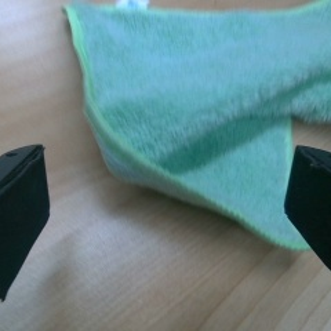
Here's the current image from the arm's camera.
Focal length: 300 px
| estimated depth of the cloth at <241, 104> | 17.7 centimeters |
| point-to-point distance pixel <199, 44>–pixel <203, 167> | 9.8 centimeters |
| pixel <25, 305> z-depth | 12.1 centimeters |
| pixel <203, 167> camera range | 16.7 centimeters |
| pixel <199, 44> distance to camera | 21.3 centimeters |
